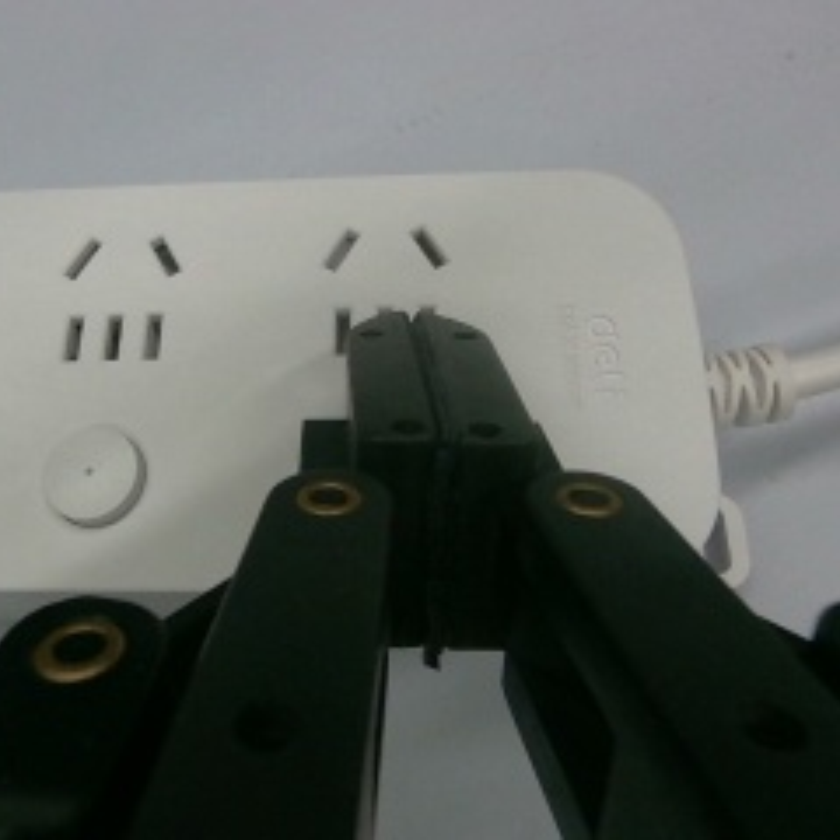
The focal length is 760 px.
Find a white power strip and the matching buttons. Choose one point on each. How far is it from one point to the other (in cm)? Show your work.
White power strip: at (145, 372), depth ≈ 11.6 cm
Matching buttons: at (92, 474), depth ≈ 10.9 cm
Gap across the image ≈ 1.6 cm
Depth gap = 11.6 − 10.9 = 0.7 cm
Distance = √(gap across the image² + depth gap²) = √(1.6² + 0.7²) = 1.7 cm
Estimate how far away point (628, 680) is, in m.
0.055
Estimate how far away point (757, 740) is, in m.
0.050
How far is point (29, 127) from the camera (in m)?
0.177
